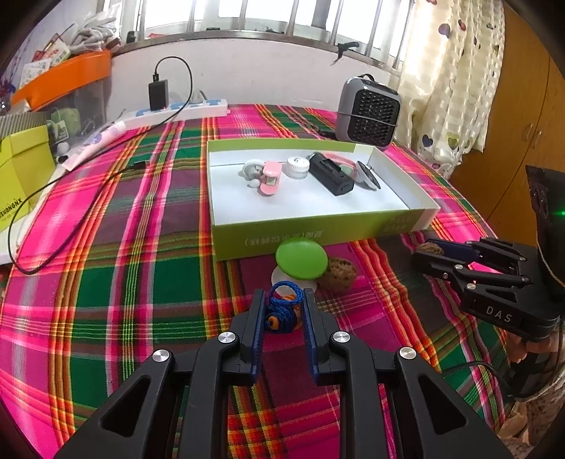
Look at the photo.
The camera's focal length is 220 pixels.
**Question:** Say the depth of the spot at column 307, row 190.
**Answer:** 23.3 centimeters

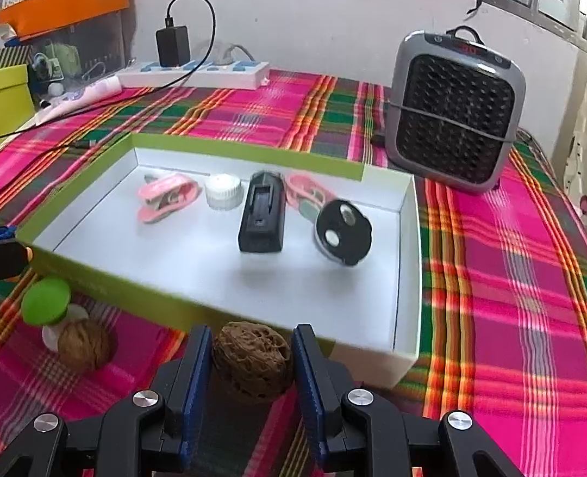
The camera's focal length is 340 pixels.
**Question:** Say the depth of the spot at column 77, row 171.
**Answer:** 28.0 centimeters

